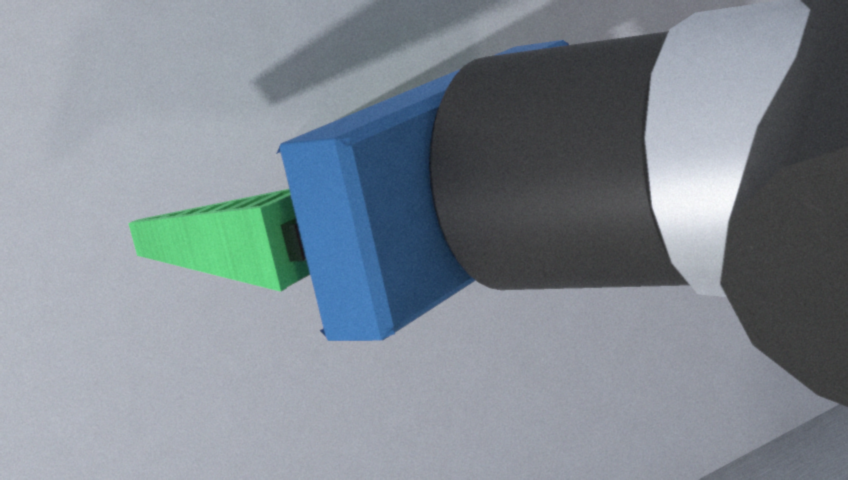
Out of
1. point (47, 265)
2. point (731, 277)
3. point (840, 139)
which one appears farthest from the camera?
point (47, 265)

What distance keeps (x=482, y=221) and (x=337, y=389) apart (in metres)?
0.244

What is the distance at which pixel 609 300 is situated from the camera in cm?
65.5

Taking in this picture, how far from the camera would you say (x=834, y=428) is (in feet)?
2.493

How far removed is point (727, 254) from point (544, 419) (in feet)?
1.197

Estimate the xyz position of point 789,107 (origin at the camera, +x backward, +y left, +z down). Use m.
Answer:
(-0.325, -0.083, -0.030)

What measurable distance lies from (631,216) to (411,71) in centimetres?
18.9

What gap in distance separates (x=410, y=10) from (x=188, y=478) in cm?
23.4

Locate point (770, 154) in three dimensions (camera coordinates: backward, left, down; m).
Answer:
(-0.320, -0.078, -0.019)

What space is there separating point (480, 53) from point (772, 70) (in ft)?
0.703

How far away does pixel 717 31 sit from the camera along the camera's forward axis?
0.364m

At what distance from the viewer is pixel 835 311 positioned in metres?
0.334

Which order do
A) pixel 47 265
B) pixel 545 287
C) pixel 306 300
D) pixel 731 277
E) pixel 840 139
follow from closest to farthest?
pixel 840 139 → pixel 731 277 → pixel 545 287 → pixel 47 265 → pixel 306 300

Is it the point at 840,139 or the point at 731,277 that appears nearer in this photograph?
the point at 840,139

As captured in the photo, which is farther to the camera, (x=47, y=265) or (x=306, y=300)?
(x=306, y=300)

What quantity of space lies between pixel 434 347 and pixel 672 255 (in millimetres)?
274

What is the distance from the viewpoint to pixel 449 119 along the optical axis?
40.3 cm

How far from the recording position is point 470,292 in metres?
0.620

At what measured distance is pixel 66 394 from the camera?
57.1 cm

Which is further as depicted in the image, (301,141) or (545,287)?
(545,287)

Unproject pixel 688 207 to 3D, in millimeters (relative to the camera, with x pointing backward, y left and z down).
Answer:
(-357, -66, -8)

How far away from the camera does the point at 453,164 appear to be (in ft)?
1.309

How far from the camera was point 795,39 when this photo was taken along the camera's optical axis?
347 millimetres
